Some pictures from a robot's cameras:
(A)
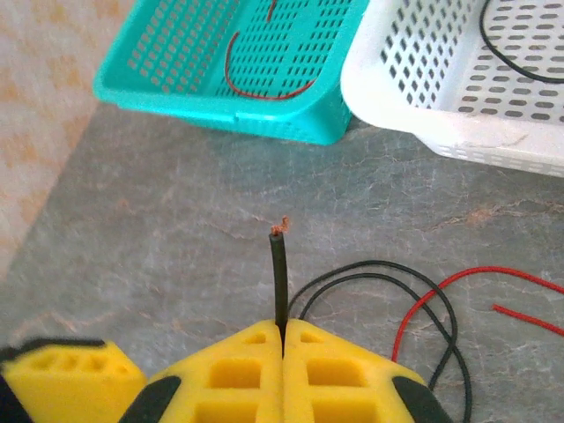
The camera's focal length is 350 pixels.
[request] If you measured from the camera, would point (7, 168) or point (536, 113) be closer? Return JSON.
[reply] {"value": "point (536, 113)"}
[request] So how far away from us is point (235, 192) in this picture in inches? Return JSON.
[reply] {"value_in": 13.5}
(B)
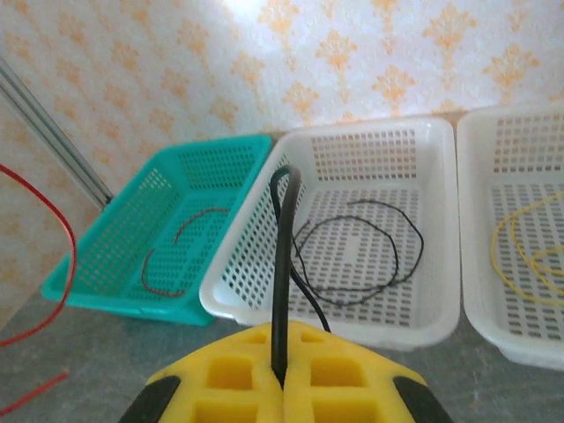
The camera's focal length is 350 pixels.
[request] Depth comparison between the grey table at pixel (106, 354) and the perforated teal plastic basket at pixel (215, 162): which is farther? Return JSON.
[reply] {"value": "perforated teal plastic basket"}
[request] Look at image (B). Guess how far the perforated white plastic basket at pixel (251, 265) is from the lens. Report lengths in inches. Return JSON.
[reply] {"value_in": 17.9}
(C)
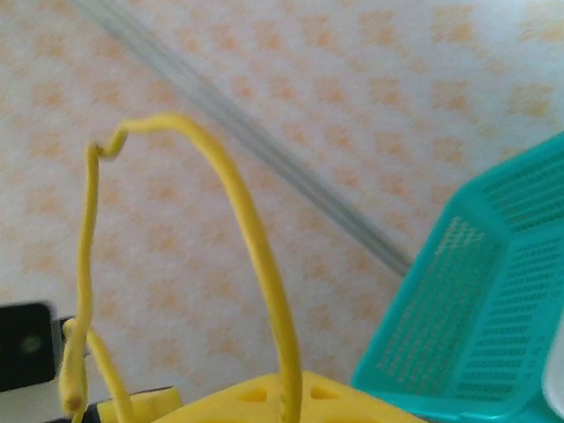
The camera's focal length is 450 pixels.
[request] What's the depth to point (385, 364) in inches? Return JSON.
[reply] {"value_in": 20.7}
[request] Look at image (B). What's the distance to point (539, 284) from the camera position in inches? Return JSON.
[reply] {"value_in": 14.9}
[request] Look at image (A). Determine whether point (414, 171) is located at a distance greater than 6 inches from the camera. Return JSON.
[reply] {"value": true}
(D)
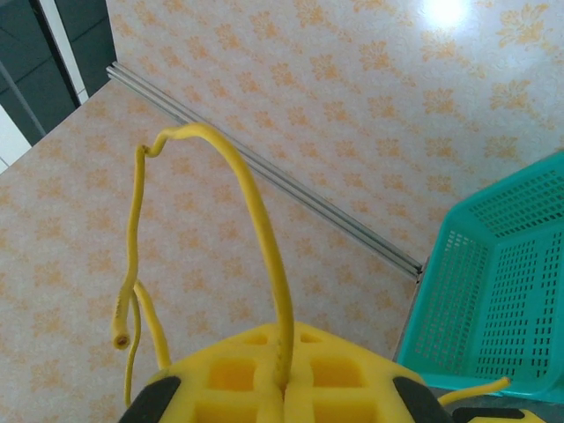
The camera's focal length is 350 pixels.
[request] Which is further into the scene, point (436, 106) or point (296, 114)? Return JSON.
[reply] {"value": "point (296, 114)"}
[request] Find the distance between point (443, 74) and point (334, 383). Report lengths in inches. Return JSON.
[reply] {"value_in": 21.0}
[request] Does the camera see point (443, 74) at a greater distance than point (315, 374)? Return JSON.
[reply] {"value": true}
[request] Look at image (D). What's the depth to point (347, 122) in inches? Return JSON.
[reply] {"value_in": 26.0}
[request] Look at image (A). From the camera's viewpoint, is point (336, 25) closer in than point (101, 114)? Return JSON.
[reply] {"value": true}
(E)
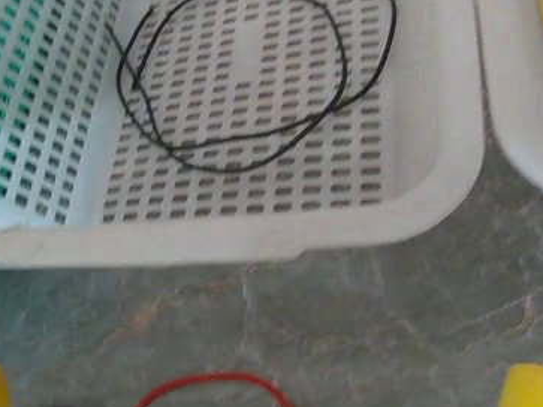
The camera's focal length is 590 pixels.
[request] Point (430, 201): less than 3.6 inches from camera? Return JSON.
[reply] {"value": false}
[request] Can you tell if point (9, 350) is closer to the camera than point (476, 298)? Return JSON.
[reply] {"value": false}
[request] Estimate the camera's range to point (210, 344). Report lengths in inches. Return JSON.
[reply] {"value_in": 12.1}
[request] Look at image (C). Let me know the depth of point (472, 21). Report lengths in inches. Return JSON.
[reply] {"value_in": 19.1}
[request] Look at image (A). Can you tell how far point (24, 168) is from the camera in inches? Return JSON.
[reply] {"value_in": 21.1}
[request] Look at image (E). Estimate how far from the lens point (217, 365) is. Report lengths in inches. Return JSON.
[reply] {"value_in": 11.8}
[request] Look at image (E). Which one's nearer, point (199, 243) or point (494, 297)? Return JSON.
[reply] {"value": "point (199, 243)"}
